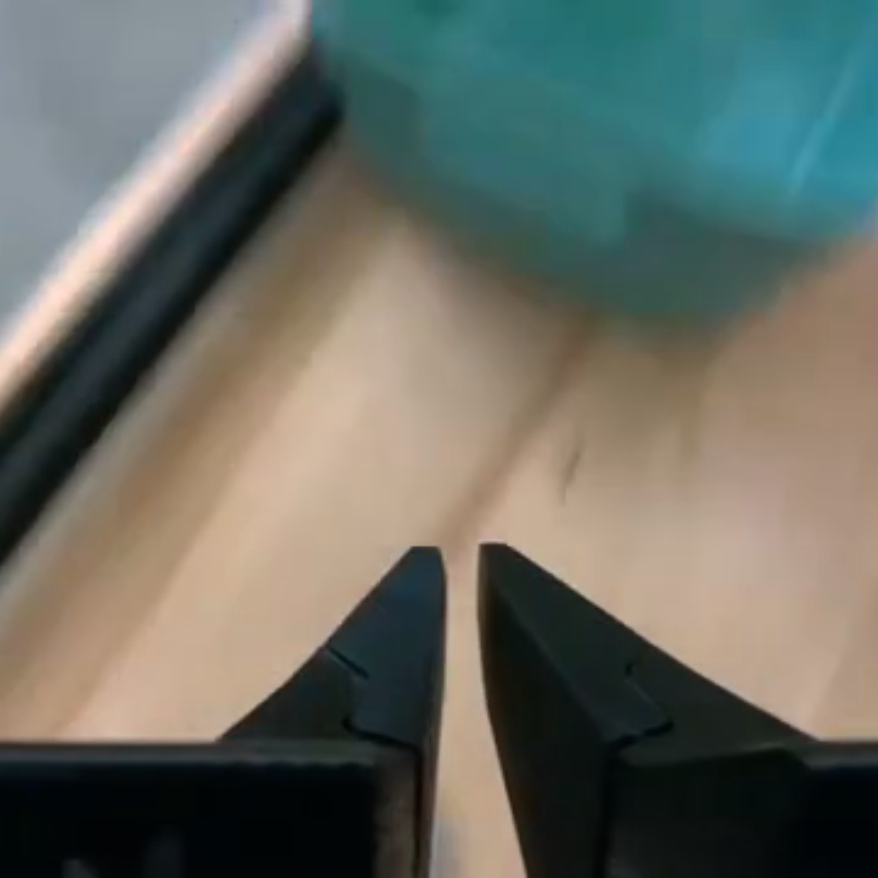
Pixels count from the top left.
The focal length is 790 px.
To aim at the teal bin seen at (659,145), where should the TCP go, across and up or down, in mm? right by 35 and up by 58
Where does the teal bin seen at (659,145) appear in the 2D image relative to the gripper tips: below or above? above
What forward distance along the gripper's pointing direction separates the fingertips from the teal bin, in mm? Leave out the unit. 50
